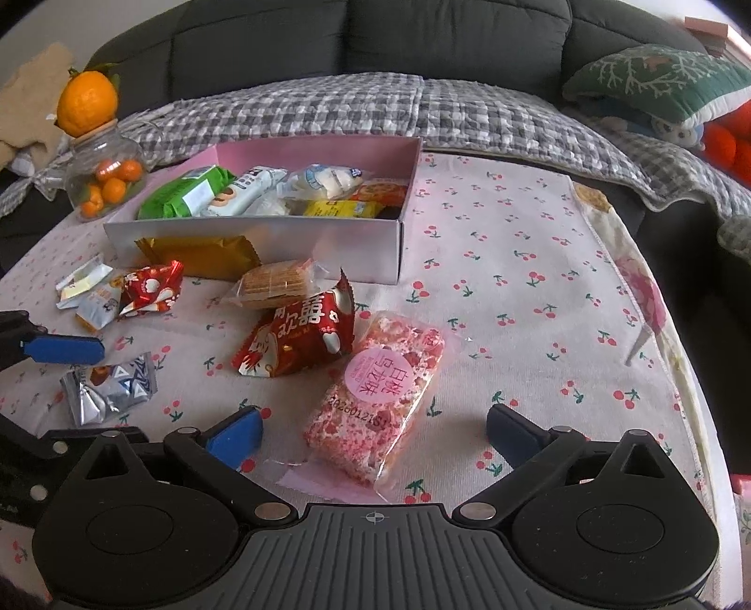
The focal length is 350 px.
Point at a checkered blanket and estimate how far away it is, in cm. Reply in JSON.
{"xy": [460, 115], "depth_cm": 37.7}
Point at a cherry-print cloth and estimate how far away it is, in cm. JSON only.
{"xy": [522, 263], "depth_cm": 24.0}
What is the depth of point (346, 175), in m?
0.304
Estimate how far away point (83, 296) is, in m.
0.218
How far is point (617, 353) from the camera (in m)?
0.173
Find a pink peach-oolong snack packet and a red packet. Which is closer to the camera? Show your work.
Pink peach-oolong snack packet: pixel (366, 411), depth ≈ 12.9 cm
Red packet: pixel (306, 333), depth ≈ 15.3 cm
Comparison: 12.9 < 15.3
Answer: pink peach-oolong snack packet
